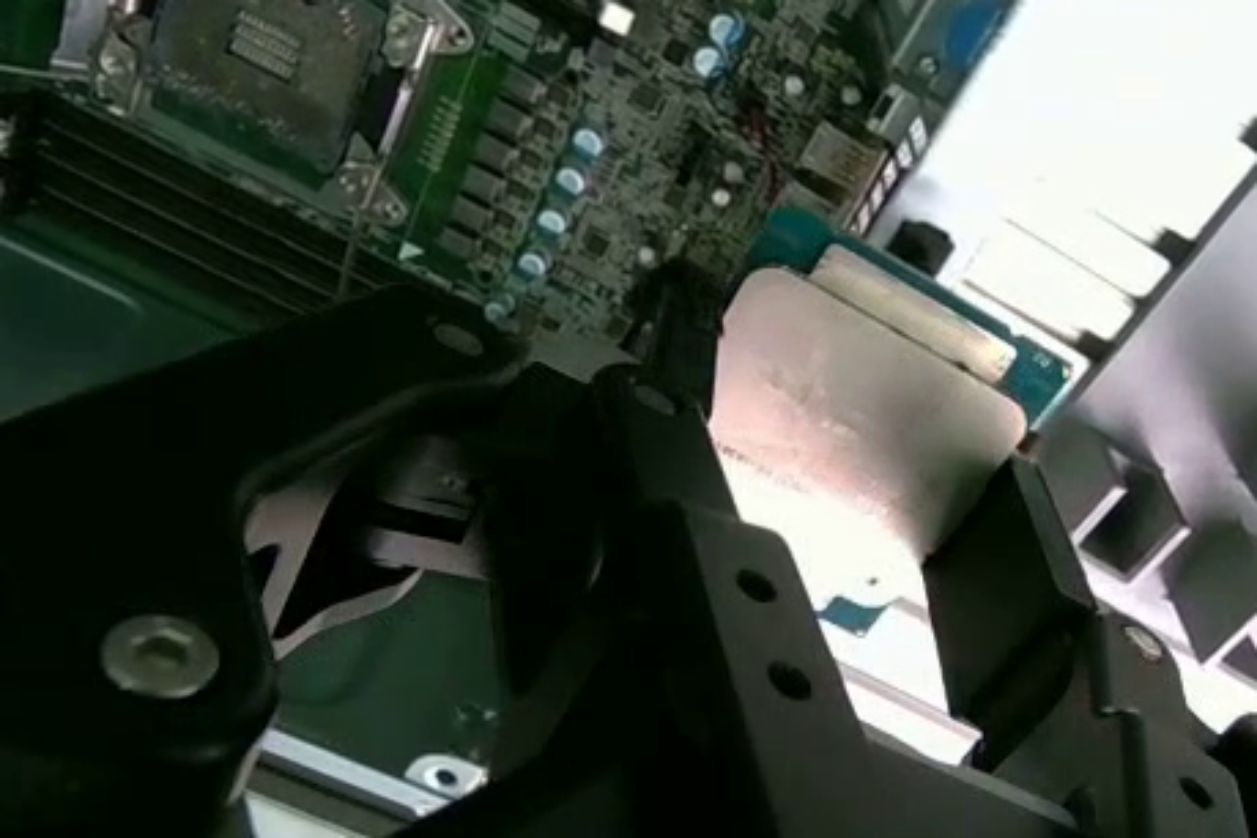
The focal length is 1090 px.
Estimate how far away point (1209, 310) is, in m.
0.345
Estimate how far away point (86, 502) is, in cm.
7.3
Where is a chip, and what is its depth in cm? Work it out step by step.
Pixel: (264, 53)
Edge pixels: (159, 5), (362, 90)
Size in pixels = √((362 - 159)² + (90 - 5)²) = 220 px
Physical size ≈ 5.8 cm
Depth = focal length × physical size / size in pixels = 1090 × 5.8 / 220 = 28.7 cm
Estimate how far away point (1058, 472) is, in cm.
36.8
